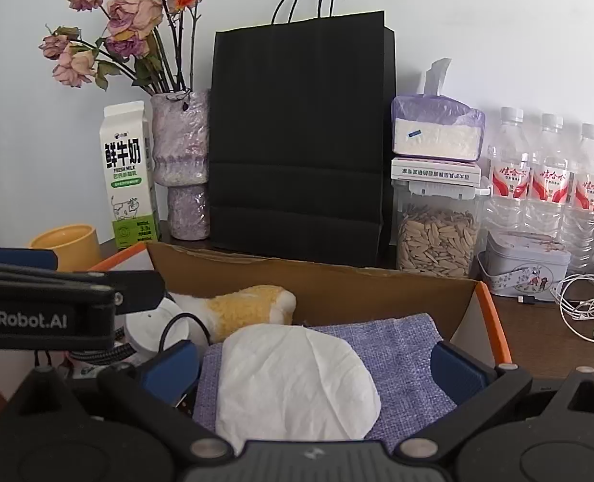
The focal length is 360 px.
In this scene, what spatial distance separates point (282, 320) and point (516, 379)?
188 millimetres

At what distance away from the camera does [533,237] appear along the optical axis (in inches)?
15.35

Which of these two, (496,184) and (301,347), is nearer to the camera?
(301,347)

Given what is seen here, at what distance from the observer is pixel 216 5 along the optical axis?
1.748 feet

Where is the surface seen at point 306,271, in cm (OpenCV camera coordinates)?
(0.8, 2.5, 30.3)

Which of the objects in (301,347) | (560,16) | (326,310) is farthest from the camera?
(560,16)

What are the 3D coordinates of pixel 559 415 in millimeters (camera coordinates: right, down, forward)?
(54, 36, 52)

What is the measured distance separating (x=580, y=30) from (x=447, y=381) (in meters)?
0.563

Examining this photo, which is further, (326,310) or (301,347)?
(326,310)

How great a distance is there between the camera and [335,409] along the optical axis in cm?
14.9

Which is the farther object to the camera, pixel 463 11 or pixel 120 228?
pixel 120 228

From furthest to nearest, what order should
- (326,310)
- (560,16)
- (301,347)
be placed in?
(560,16)
(326,310)
(301,347)

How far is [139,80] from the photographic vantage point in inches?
19.59

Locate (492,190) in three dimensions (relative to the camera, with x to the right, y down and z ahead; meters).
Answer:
(0.258, -0.070, 0.420)

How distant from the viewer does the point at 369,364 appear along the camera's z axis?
180 millimetres

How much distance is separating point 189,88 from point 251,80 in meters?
0.105

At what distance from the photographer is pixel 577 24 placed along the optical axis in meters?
0.329

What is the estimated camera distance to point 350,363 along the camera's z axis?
0.551ft

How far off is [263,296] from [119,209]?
38.3 cm

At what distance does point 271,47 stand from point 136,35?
7.45 inches

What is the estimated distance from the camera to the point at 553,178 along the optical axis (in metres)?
0.384

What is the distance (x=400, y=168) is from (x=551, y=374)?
25.6 cm

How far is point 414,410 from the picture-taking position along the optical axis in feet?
0.485
